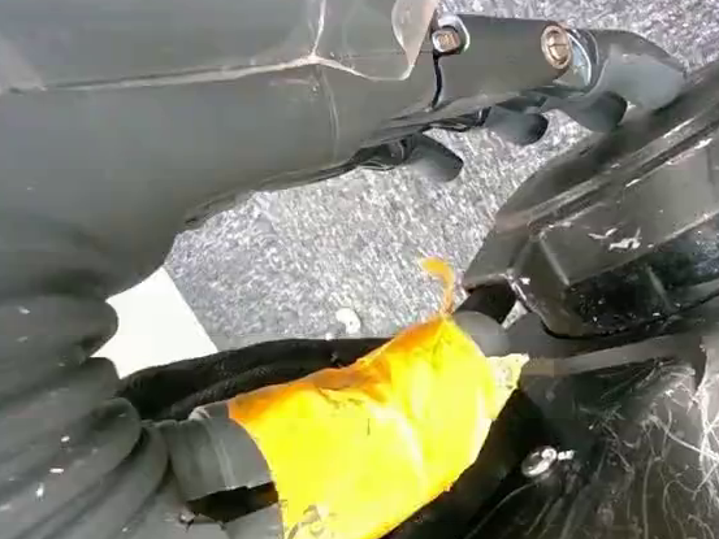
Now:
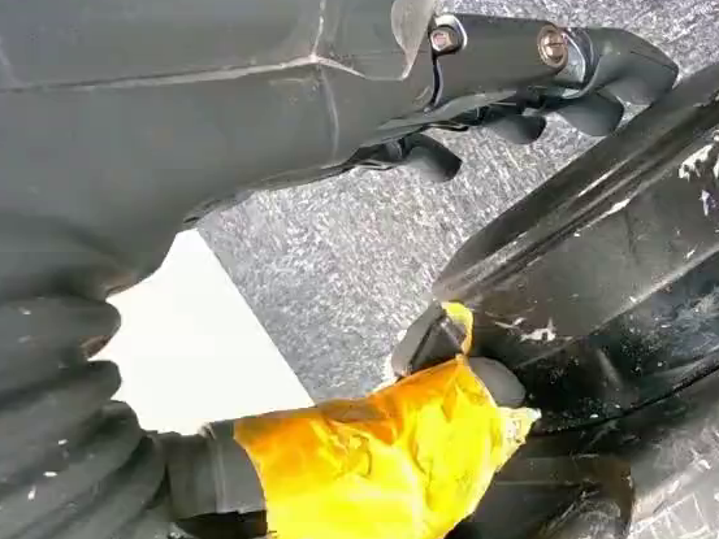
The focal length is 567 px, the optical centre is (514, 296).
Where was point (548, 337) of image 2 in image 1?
[633, 245]
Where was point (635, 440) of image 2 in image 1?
[703, 321]
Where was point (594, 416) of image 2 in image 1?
[656, 314]
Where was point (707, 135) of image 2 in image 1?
out of view
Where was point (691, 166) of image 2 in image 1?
out of view
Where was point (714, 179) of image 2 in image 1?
out of view
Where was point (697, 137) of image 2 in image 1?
out of view
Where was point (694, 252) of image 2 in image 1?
out of view
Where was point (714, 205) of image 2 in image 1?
out of view
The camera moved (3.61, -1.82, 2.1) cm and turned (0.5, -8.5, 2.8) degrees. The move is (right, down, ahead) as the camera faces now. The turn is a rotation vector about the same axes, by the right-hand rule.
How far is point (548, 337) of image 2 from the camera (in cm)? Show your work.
In image 1: (633, 245)
Lens distortion: small
Corrected for the turn = (633, 245) rotated by (-0.5, 8.5, -2.8) degrees = (721, 240)
Parallax in x = 721 - 548 = 173 px
Pixels from centre = 721 - 514 = 207 px
Depth = (focal length * move right - pixels from centre * move ahead) / parallax = (567 * 3.61 - 207 * 2.1) / 173 = (2046.87 - 434.7) / 173 = 1612.17 / 173 = 9.3 cm
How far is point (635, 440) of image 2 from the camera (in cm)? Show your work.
In image 1: (703, 321)
Lens distortion: small
Corrected for the turn = (703, 321) rotated by (-0.5, 8.5, -2.8) degrees = (803, 316)
Parallax in x = 803 - 635 = 168 px
Pixels from centre = 803 - 514 = 289 px
Depth = (focal length * move right - pixels from centre * move ahead) / parallax = (567 * 3.61 - 289 * 2.1) / 168 = (2046.87 - 606.9) / 168 = 1439.97 / 168 = 8.6 cm
